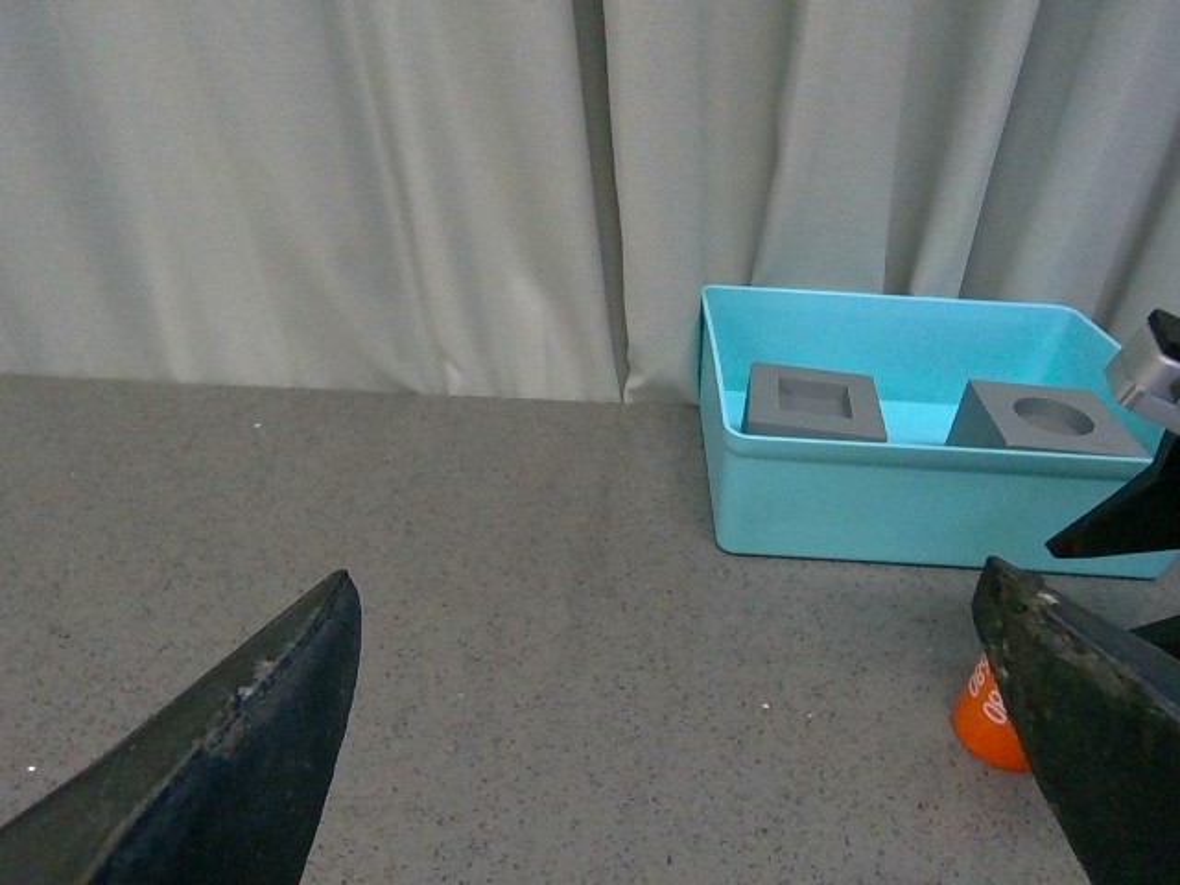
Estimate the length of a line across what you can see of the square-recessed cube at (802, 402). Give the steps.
True size ≈ 9.2 cm
Opposite edges: (747, 398), (879, 408)
Size in the image = √((879 - 747)² + (408 - 398)²) = 132 px
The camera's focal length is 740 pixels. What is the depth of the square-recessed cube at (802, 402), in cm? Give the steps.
Distance = focal length × true size / size in the image = 740 × 9.2 / 132 = 51.6 cm
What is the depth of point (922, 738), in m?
0.389
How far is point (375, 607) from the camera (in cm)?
45.7
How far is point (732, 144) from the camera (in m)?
0.566
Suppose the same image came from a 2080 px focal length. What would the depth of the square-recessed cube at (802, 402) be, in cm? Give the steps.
Distance = focal length × true size / size in the image = 2080 × 9.2 / 132 = 145.0 cm
